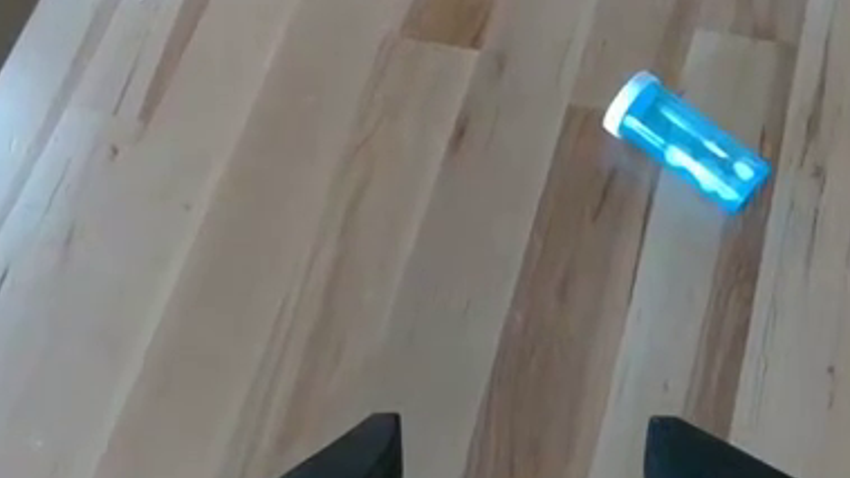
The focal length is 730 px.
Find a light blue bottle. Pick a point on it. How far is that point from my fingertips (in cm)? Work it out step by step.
Where the fingertips would meet: pixel (538, 451), depth ≈ 11.0 cm
Light blue bottle: pixel (653, 117), depth ≈ 28.0 cm
Forward = object depth − fingertip depth = 28.0 − 11.0 = 17.0 cm
Right of the fingertips ≈ 6.0 cm
Down from the fingertips ≈ -9.9 cm
Total distance = √(forward² + right² + down²) = √(17.0² + 6.0² + (-9.9)²) = 20.6 cm
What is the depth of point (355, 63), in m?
0.324
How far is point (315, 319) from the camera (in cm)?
28.7
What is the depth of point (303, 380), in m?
0.279
